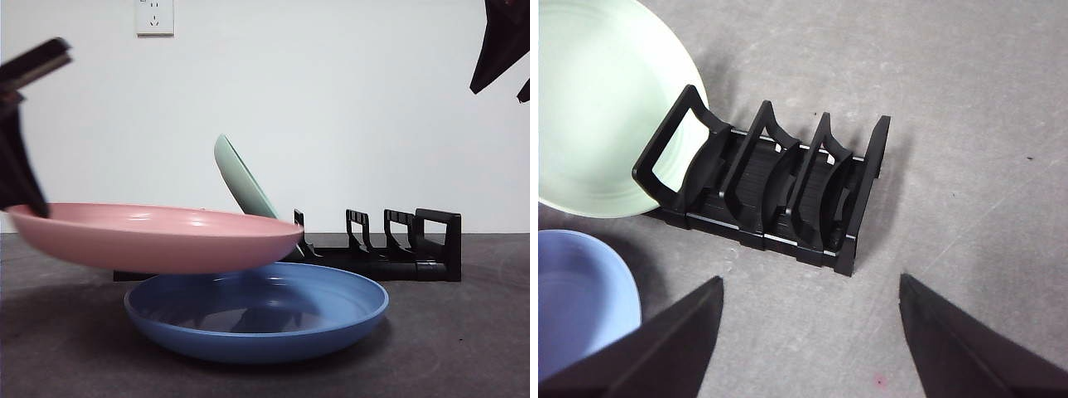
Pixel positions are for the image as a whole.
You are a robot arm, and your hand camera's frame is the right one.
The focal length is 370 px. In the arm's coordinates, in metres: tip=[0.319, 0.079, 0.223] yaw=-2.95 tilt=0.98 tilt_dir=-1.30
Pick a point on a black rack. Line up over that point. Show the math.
Black rack: at (779, 195)
Going straight down, the gripper lands at: (837, 384)
Gap right in the picture ≈ -0.049 m
Gap up in the picture ≈ 0.159 m
Picture right, in the arm's axes = (cos(yaw), sin(yaw)) = (cos(-2.95), sin(-2.95)) = (-0.982, -0.190)
Picture up, in the arm's axes = (-sin(yaw), cos(yaw)) = (0.190, -0.982)
Move = gap right × picture right + gap up × picture up = -0.049 × (-0.982, -0.190) + 0.159 × (0.190, -0.982) = (0.078, -0.147) m
New position = tip + move = (0.319, 0.079) + (0.078, -0.147) = (0.397, -0.068) m
Length of the move = √(0.078² + (-0.147)²) = 0.166 m
Already lined up (within 0.02 m)? 0.166 ≥ 0.02, so no
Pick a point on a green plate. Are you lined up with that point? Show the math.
Green plate: at (596, 109)
Going straight down, the gripper lands at: (837, 384)
Gap right in the picture ≈ -0.202 m
Gap up in the picture ≈ 0.208 m
Picture right, in the arm's axes = (cos(yaw), sin(yaw)) = (cos(-2.95), sin(-2.95)) = (-0.982, -0.190)
Picture up, in the arm's axes = (-sin(yaw), cos(yaw)) = (0.190, -0.982)
Move = gap right × picture right + gap up × picture up = -0.202 × (-0.982, -0.190) + 0.208 × (0.190, -0.982) = (0.238, -0.166) m
New position = tip + move = (0.319, 0.079) + (0.238, -0.166) = (0.557, -0.087) m
Length of the move = √(0.238² + (-0.166)²) = 0.290 m
Lined up (within 0.02 m)? 0.290 ≥ 0.02, so no
